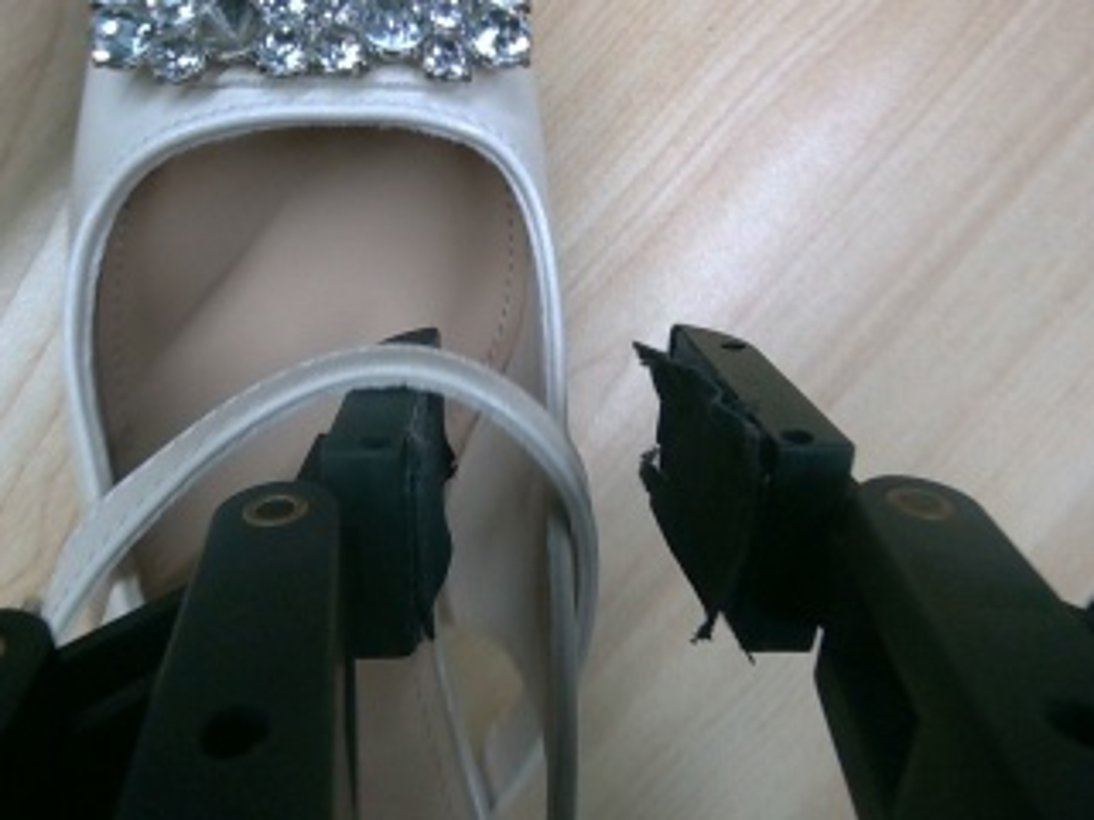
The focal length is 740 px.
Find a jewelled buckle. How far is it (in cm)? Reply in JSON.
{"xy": [176, 39], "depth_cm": 9.1}
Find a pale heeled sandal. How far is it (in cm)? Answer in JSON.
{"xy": [312, 210], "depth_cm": 13.8}
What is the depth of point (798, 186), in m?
0.150
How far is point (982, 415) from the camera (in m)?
0.163
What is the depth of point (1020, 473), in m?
0.167
